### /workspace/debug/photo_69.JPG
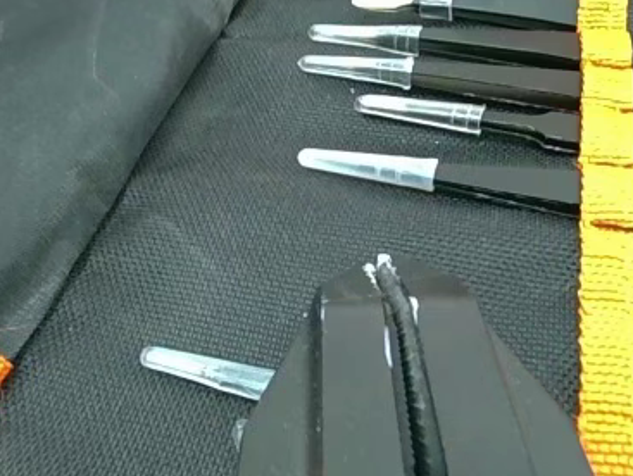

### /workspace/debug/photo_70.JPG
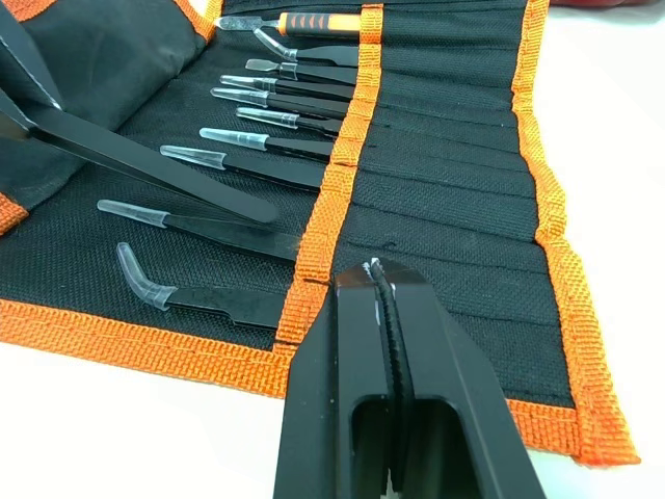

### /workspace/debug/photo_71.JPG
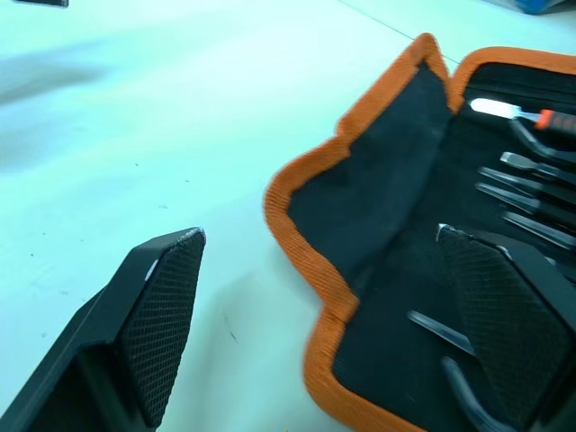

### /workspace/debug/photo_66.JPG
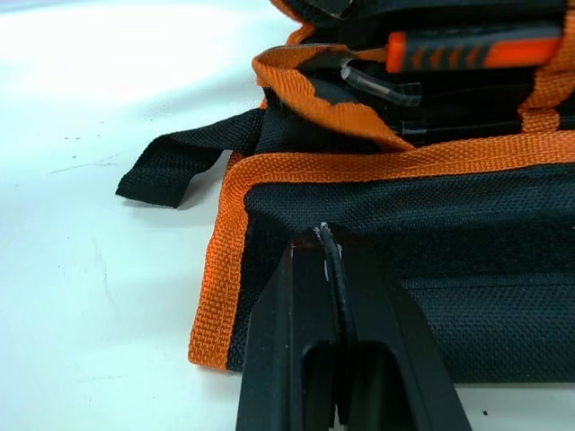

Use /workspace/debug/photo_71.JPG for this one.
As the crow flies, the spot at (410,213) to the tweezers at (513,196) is 5.0 centimeters.
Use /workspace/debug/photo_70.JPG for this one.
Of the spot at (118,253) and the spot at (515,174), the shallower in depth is the spot at (118,253).
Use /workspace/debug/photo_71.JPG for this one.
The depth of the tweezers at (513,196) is 15.5 centimeters.
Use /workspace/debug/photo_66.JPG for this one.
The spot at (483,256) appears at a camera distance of 9.2 centimeters.
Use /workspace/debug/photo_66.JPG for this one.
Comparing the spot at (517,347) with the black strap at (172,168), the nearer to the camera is the spot at (517,347).
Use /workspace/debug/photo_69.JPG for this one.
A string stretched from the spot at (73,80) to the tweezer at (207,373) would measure 6.2 centimeters.
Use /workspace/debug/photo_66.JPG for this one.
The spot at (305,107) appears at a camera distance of 10.1 centimeters.
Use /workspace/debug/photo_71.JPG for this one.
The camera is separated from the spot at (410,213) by 14.7 centimeters.
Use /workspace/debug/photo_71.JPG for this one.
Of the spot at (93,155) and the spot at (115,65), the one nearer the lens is the spot at (93,155).
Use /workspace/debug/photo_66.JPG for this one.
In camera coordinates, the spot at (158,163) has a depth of 12.2 centimeters.
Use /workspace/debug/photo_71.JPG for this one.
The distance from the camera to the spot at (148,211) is 14.7 centimeters.
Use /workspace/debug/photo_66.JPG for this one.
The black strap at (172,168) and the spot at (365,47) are 7.4 centimeters apart.
